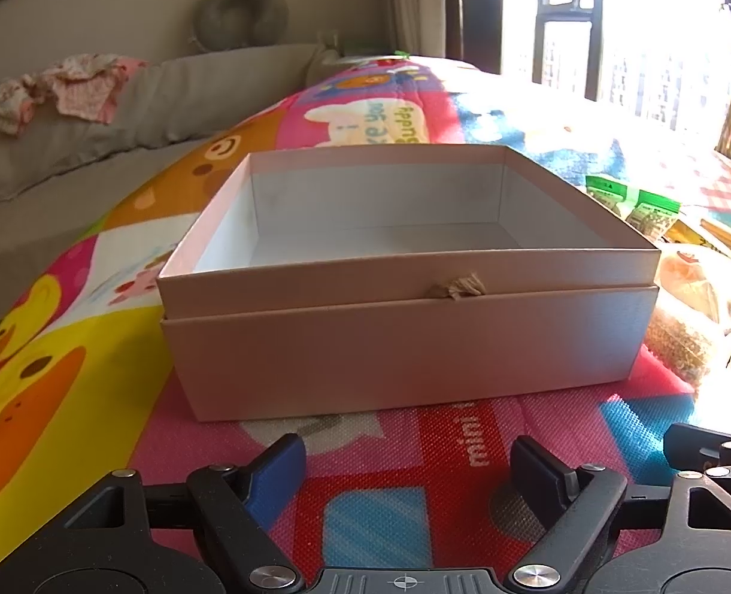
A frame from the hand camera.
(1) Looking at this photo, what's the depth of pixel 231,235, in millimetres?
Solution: 245 mm
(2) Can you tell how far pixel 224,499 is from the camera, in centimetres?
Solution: 8.1 cm
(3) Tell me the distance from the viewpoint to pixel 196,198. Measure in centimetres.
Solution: 43.1 cm
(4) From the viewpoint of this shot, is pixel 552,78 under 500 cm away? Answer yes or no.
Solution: yes
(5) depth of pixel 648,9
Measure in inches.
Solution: 77.2 in
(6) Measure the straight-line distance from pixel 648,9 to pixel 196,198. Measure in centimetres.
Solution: 300.0 cm
